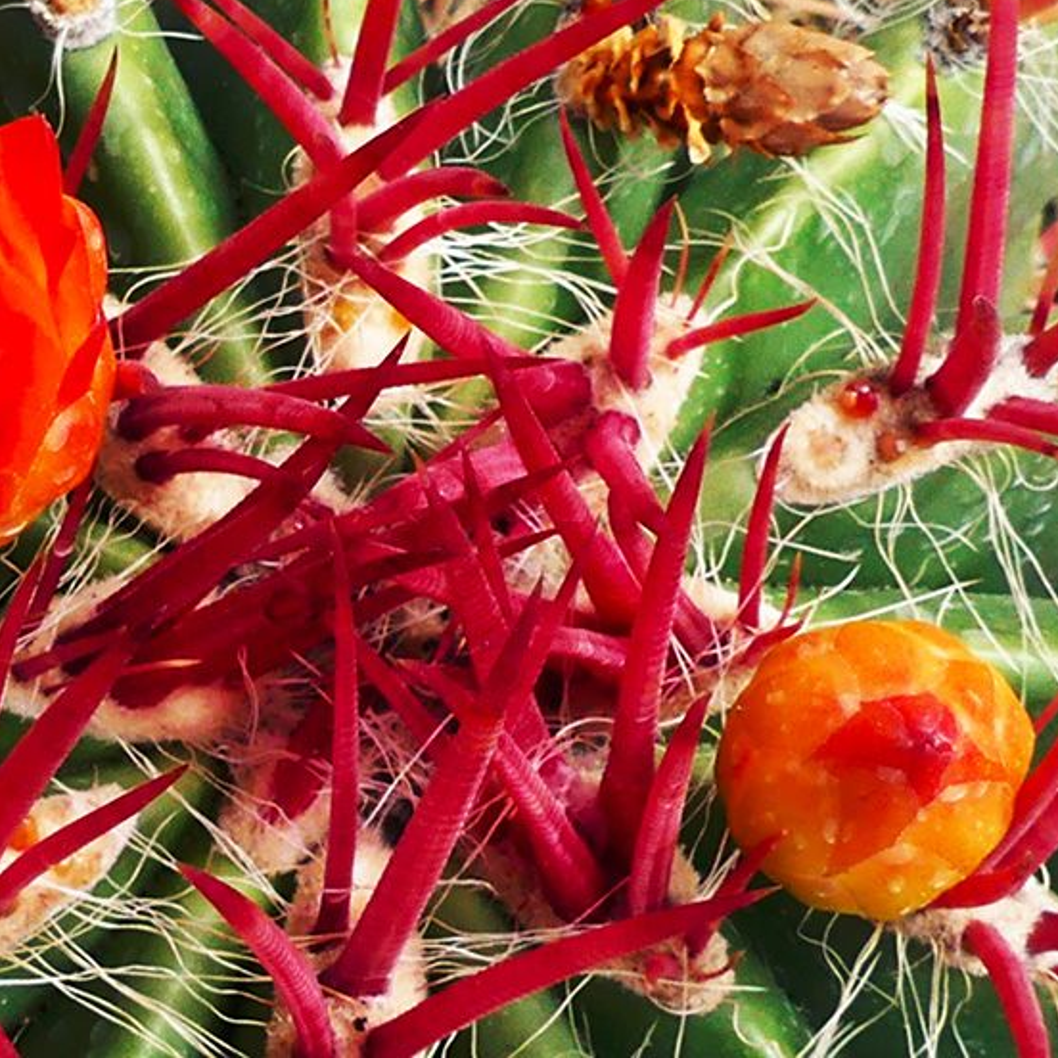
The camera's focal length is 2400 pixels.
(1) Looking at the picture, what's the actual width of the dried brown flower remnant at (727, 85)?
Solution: Around 12 millimetres.
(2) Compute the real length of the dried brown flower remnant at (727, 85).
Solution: Around 31 millimetres.
